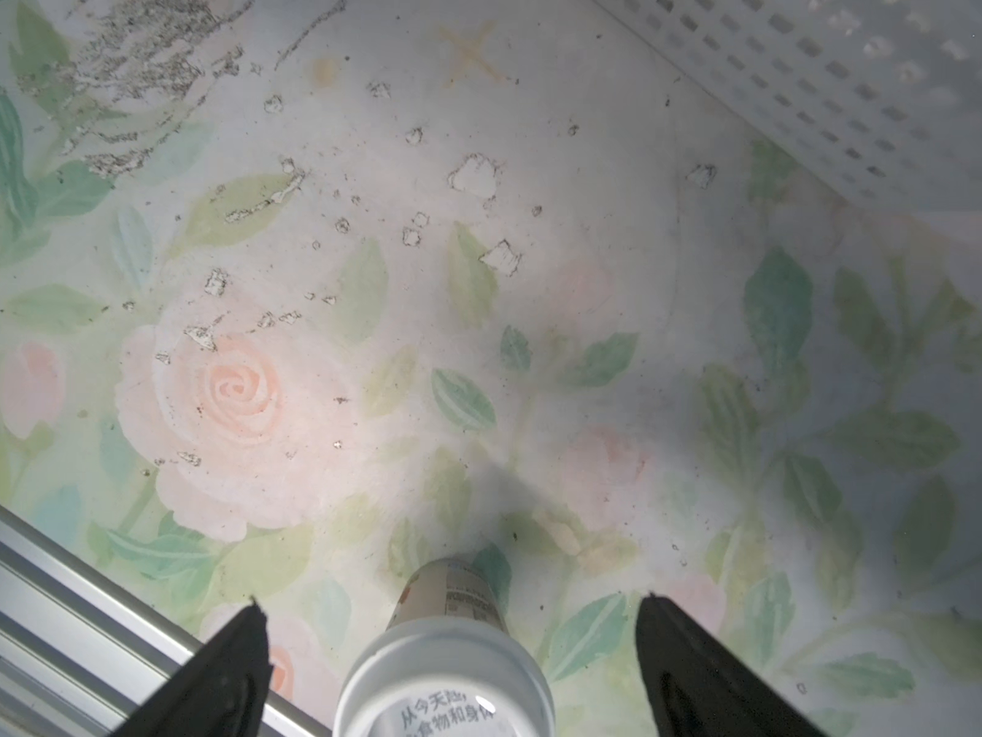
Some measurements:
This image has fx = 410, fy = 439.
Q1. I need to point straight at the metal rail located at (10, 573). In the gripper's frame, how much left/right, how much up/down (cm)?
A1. left by 21.8 and down by 8.4

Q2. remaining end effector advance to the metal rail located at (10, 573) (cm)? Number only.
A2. 8.0

